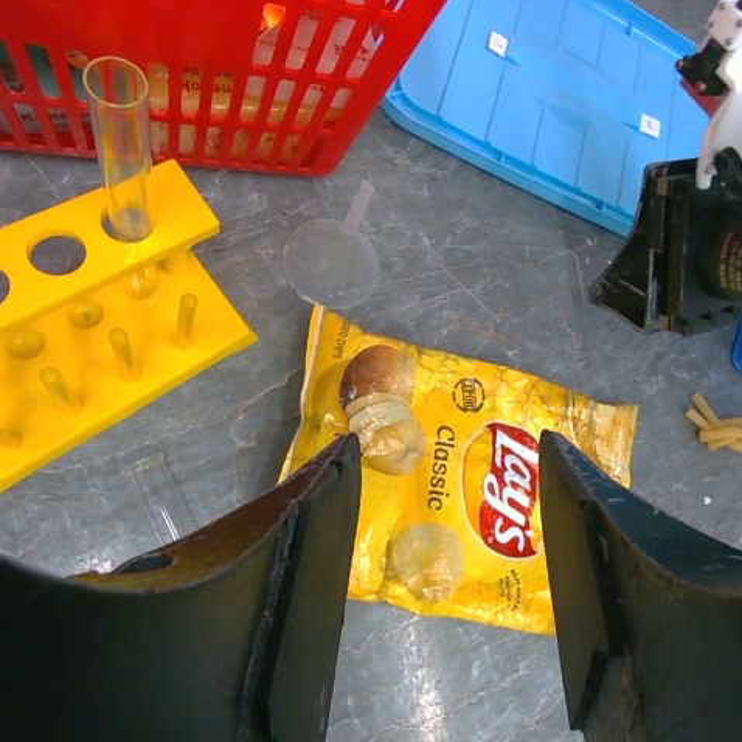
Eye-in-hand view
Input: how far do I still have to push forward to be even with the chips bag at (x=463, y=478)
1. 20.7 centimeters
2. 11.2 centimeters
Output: 2
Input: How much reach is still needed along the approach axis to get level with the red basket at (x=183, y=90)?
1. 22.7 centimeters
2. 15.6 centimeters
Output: 1
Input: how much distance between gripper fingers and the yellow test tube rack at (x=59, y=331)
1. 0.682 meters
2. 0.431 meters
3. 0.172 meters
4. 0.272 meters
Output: 4
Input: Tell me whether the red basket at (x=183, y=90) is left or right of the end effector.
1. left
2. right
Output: 1
